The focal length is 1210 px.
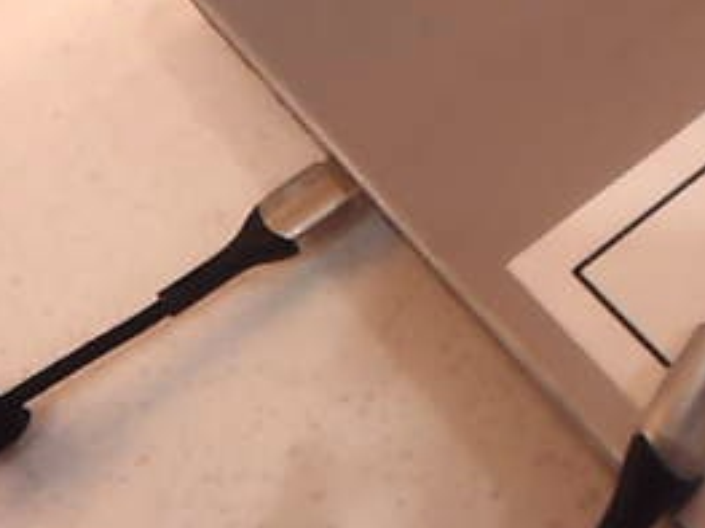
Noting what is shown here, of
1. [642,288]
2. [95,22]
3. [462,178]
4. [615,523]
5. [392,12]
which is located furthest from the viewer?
[95,22]

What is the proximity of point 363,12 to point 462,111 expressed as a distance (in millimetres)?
38

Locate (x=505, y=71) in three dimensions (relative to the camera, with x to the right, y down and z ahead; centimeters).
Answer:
(2.7, -3.4, 21.4)

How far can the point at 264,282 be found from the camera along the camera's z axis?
0.24 metres

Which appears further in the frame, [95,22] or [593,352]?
[95,22]

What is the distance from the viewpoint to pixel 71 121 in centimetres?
28.6

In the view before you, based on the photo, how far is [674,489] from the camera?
0.16 m

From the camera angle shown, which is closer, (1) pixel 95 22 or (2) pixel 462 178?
(2) pixel 462 178

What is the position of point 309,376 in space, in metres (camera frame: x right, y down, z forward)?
(-0.008, 0.020, 0.221)

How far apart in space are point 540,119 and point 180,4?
0.407ft

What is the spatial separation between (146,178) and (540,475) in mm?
115

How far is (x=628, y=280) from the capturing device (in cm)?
18.2

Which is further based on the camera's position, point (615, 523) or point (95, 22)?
point (95, 22)

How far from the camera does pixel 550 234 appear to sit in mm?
192

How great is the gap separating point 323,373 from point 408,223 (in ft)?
0.11

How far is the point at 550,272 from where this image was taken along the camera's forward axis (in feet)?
0.62

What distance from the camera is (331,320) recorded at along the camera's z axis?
22.6cm

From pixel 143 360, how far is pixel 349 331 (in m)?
0.04

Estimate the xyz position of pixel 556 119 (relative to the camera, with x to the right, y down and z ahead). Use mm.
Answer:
(35, -25, 204)

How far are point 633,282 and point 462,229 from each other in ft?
0.10

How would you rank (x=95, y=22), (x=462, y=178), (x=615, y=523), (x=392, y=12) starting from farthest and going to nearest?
(x=95, y=22) > (x=392, y=12) > (x=462, y=178) > (x=615, y=523)

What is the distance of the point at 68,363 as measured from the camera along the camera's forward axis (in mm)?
225

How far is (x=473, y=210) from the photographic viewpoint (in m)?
0.20
